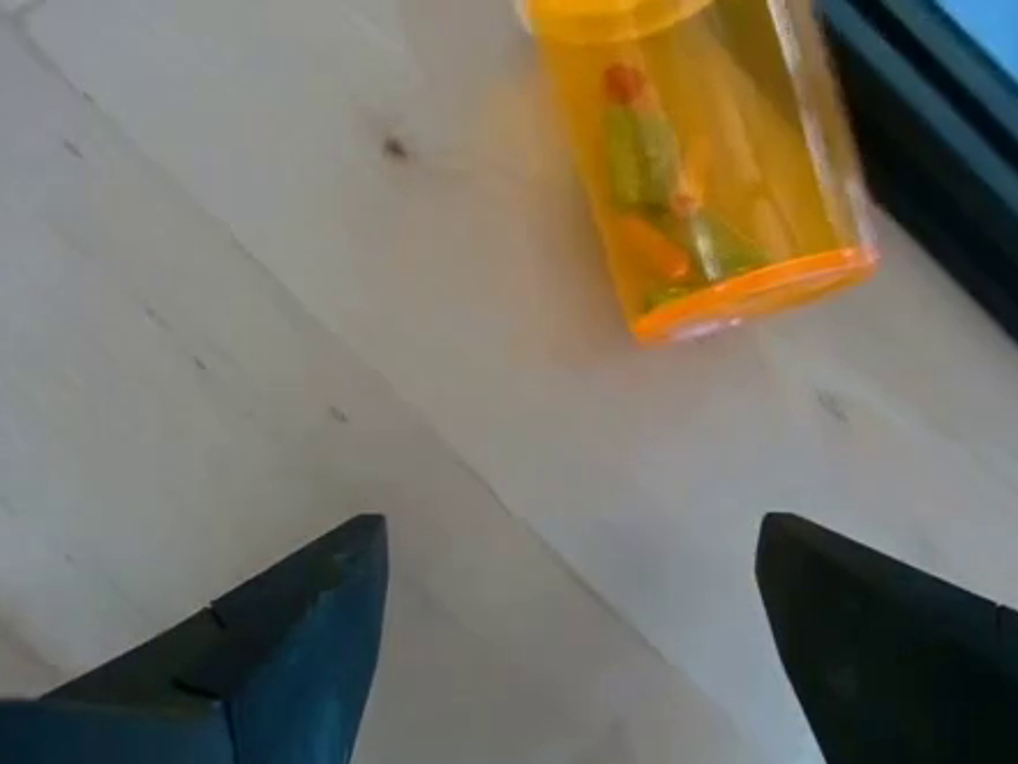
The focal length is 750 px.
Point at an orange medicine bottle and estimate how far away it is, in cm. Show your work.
Pixel: (661, 158)
Endpoints: (582, 177), (838, 98)
Apparent span = √((838 − 582)² + (177 − 98)²) = 268 px
True span ≈ 4.2 cm
Depth = focal length × true span / apparent span = 750 × 4.2 / 268 = 11.8 cm
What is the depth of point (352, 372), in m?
0.125
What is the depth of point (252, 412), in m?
0.120
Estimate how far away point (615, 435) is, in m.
0.136
